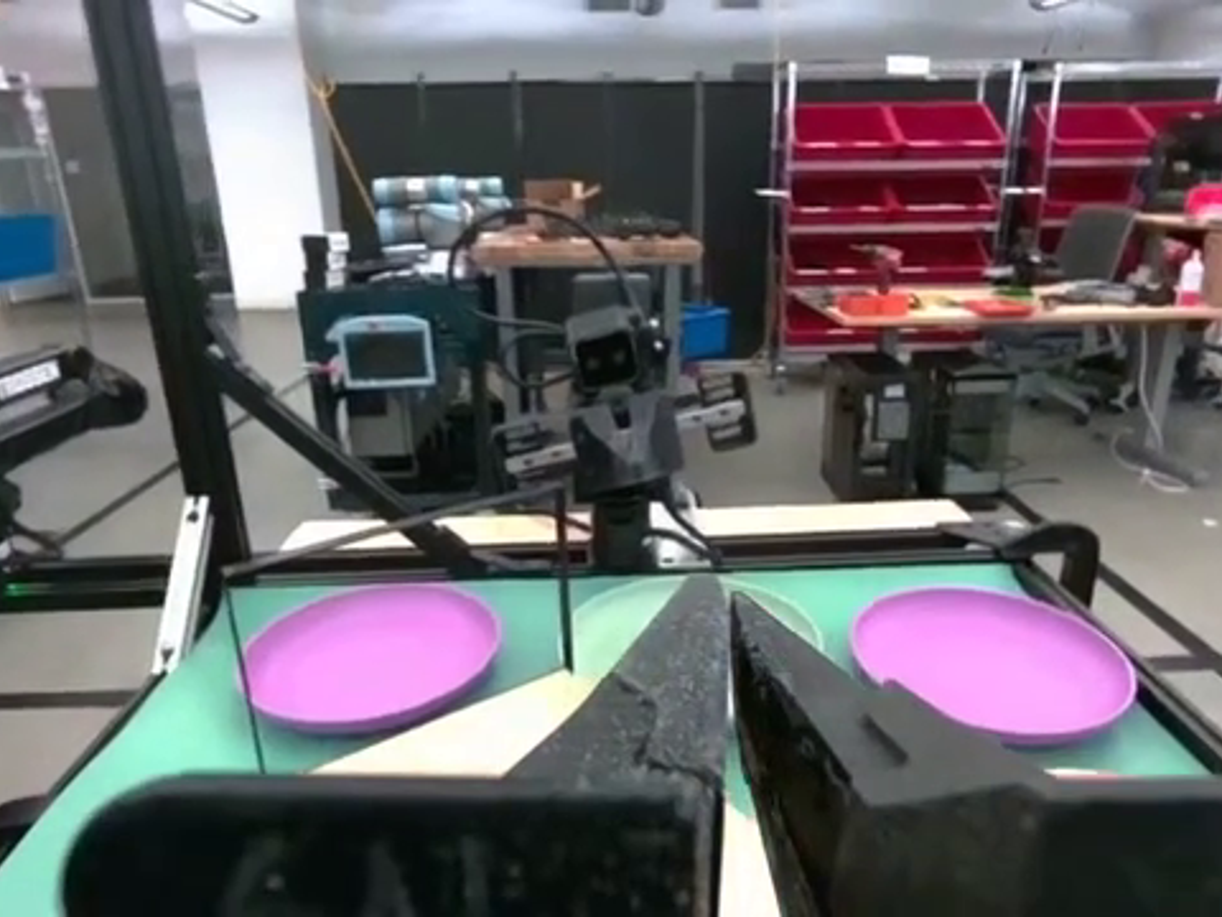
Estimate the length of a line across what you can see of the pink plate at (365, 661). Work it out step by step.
Actual size ≈ 18.6 cm
Edges: (245, 677), (500, 641)
Size in the image = sqrt((500 - 245)^2 + (677 - 641)^2) = 258 px
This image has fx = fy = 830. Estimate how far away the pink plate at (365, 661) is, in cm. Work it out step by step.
Depth = focal length * actual size / size in the image = 830 * 18.6 / 258 = 59.8 cm
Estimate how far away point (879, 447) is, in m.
2.910
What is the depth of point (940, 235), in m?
4.184
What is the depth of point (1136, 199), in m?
3.989
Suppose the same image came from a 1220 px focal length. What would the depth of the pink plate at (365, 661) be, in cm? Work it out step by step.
Depth = focal length * actual size / size in the image = 1220 * 18.6 / 258 = 88.0 cm
